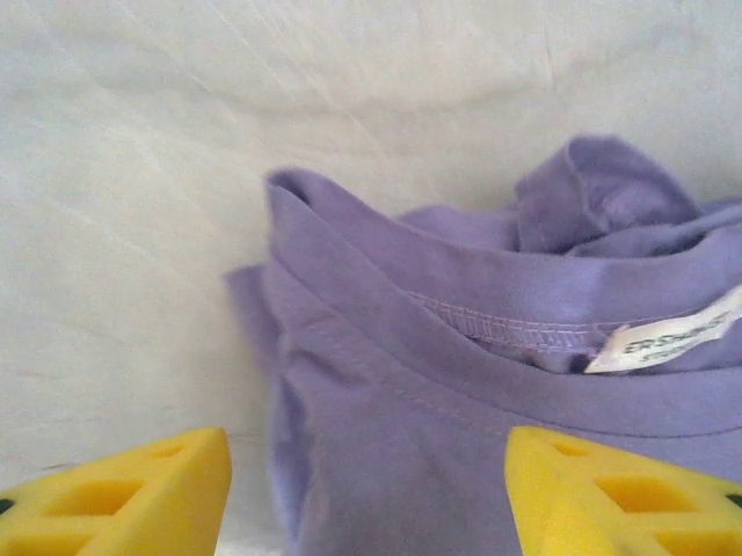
How far are you from the t-shirt near (464, 381)? Measure from the fingertips. Tell me briefly.
It's 2.1 inches.
teleop check: sideways distance from claw to the white label near (660, 342)? Tell me briefly.
From here, 3.4 inches to the right.
Looking down the gripper's axis, how far ahead of the tips is the white label near (660, 342)? Tell me briefly.
Roughly 1.7 inches.
